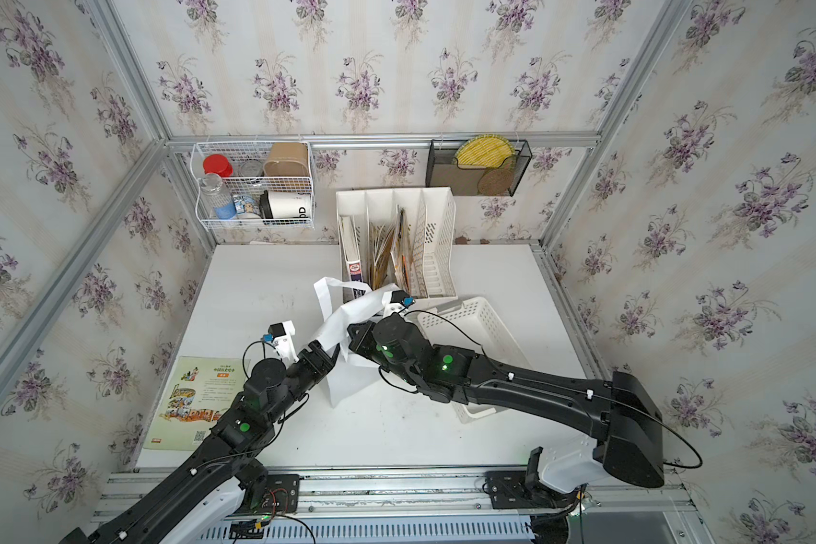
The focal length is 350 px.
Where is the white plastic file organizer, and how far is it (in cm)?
(405, 236), 90.2 cm
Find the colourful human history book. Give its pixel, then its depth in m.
(401, 240), 0.923 m
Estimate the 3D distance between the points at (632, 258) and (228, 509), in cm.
107.1
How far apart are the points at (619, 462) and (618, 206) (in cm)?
75.2
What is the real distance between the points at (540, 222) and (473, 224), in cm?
22.9
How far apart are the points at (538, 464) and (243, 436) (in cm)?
53.2
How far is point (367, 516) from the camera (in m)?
0.732
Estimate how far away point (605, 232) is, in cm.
100.5
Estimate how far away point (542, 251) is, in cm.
126.6
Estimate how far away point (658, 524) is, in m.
0.724
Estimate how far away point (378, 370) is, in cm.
64.3
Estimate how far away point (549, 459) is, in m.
0.619
